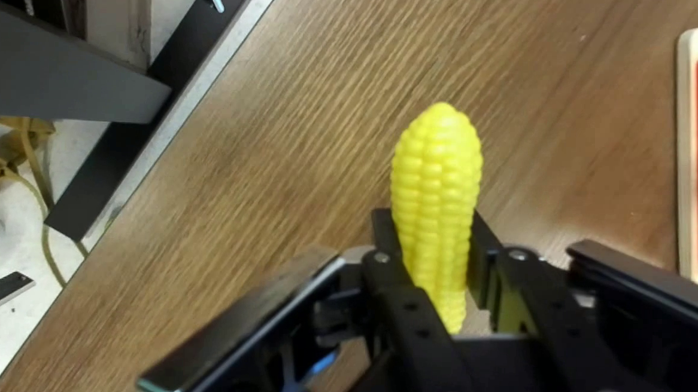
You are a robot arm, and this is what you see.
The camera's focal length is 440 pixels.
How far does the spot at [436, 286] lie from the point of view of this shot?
about 153 mm

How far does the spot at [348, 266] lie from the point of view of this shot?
about 128 mm

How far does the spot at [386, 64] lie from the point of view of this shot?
about 216 mm

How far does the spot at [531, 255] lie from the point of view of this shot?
about 128 mm

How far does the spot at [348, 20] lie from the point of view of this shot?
about 210 mm

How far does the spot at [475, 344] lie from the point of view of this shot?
about 95 mm

